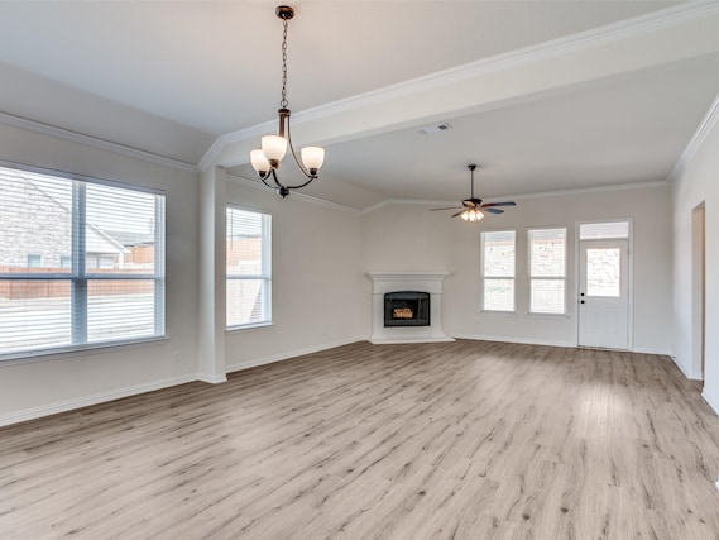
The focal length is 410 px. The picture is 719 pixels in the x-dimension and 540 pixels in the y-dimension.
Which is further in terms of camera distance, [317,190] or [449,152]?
[317,190]

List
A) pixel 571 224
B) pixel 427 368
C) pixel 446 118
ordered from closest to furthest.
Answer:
pixel 446 118
pixel 427 368
pixel 571 224

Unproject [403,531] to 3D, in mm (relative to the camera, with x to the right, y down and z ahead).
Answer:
(235, 1391, 2194)

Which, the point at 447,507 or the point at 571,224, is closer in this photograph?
the point at 447,507

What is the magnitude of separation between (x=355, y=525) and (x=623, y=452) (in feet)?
7.51

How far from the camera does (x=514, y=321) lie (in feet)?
26.9

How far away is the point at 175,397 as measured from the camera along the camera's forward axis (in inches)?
177

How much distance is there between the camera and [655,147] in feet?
17.0

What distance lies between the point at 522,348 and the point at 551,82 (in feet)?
18.4

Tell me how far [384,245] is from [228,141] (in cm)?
443

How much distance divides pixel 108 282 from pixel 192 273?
40.4 inches

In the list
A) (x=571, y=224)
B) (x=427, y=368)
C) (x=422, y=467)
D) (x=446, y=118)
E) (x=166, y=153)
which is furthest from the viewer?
(x=571, y=224)

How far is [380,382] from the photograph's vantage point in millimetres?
5212

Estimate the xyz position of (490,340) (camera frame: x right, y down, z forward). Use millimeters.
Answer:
(2640, 1423, 8328)

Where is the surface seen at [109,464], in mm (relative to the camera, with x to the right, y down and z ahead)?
(-1781, 1385, 2902)

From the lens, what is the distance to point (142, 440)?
3322mm

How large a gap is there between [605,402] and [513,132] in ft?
10.2

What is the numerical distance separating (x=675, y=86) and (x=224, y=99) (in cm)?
397

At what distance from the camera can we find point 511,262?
835cm

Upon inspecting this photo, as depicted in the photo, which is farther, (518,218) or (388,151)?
(518,218)

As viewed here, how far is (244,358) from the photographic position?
588 centimetres

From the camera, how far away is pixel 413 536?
2152mm

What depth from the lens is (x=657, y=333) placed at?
7.01m
